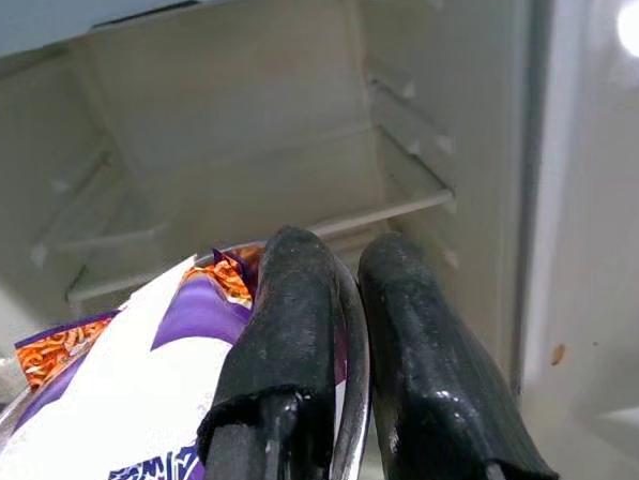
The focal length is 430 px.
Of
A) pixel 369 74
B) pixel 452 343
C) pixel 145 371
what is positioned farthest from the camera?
pixel 369 74

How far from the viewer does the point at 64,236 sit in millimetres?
408

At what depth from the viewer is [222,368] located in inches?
2.41

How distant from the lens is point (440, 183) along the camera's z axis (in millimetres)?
428

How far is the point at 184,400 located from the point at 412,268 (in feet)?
0.21

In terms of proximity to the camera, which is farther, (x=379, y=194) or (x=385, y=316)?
(x=379, y=194)

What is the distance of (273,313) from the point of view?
0.210 ft

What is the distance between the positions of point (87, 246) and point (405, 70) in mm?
351

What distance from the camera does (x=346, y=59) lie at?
54.1 cm

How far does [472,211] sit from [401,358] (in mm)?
340

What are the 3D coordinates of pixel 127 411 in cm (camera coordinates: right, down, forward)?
(-4.8, 4.3, 10.8)

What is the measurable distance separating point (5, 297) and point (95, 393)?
27.4cm

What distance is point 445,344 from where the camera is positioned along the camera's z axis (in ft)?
0.20

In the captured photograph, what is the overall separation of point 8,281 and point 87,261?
7.0 cm

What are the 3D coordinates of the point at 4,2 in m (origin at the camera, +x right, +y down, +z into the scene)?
(-0.195, -0.147, 0.263)

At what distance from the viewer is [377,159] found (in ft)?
2.00

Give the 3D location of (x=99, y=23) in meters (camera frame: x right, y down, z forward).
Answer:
(-0.144, -0.142, 0.277)

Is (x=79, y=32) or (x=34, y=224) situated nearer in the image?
(x=79, y=32)

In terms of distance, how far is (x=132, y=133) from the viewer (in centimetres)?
55.5

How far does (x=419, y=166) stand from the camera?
474mm

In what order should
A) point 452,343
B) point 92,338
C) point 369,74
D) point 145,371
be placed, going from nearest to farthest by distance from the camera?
1. point 452,343
2. point 145,371
3. point 92,338
4. point 369,74

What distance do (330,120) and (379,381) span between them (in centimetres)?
53.9

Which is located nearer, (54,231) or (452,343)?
(452,343)
